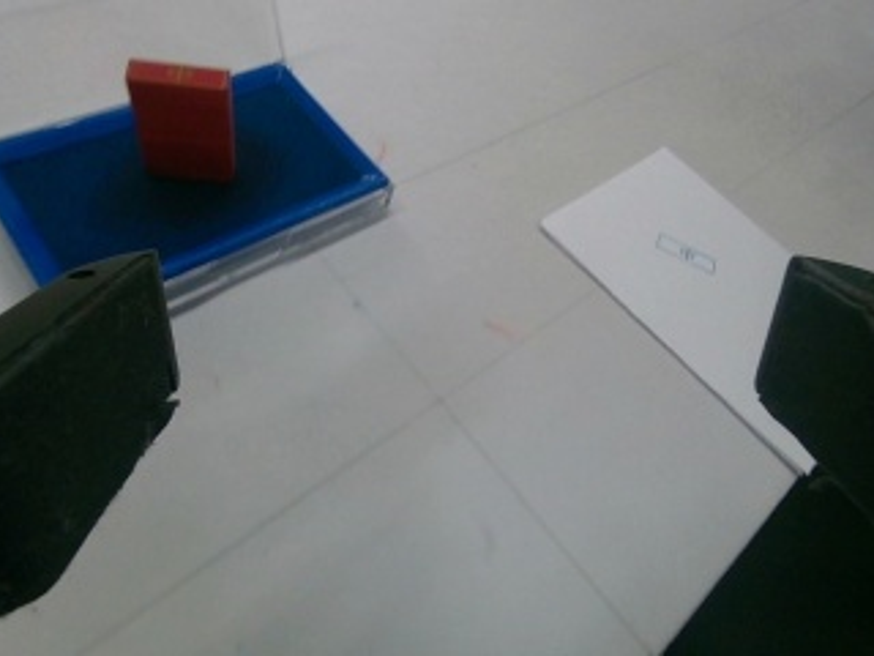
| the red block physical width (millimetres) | 34 |
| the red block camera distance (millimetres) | 196 |
